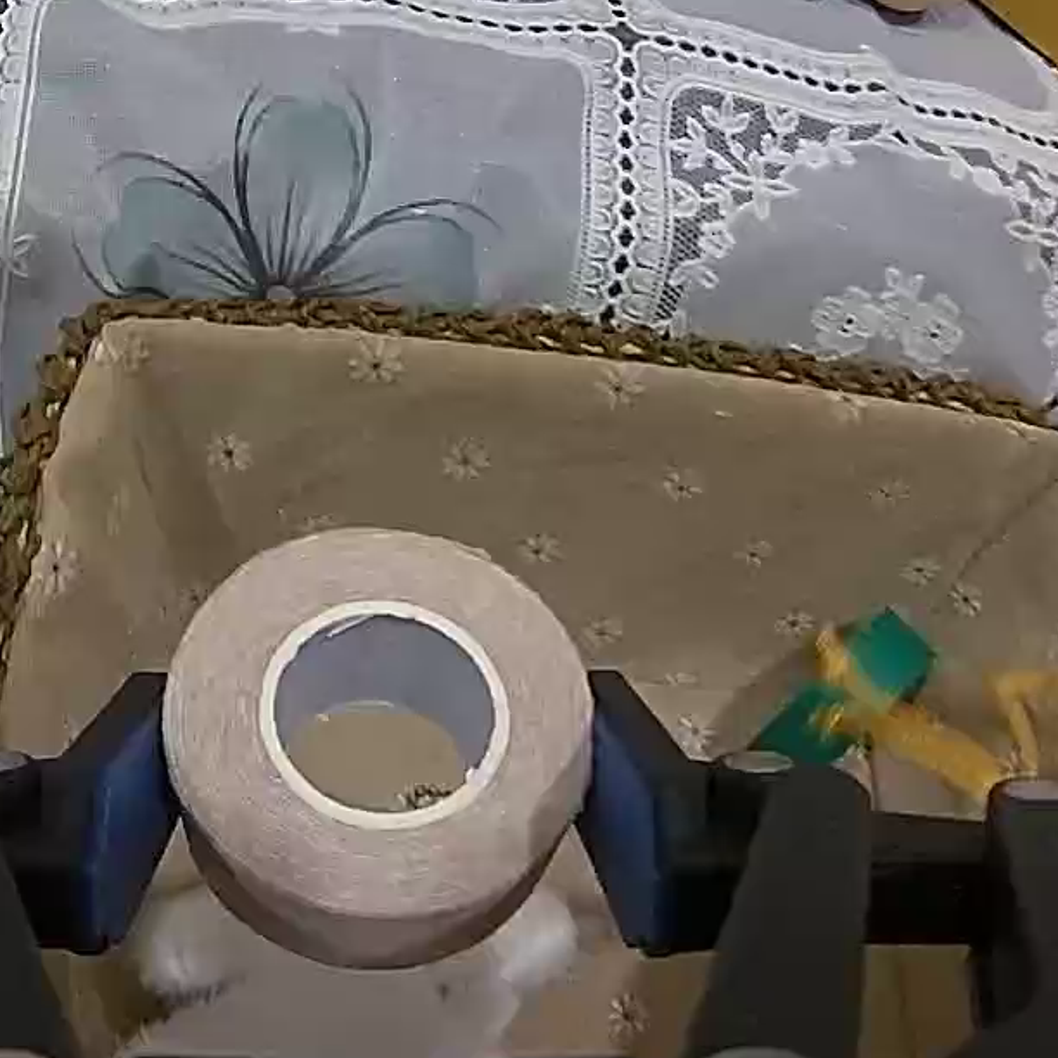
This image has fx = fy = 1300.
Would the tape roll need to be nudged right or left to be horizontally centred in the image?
right
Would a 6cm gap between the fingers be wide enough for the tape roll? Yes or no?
yes
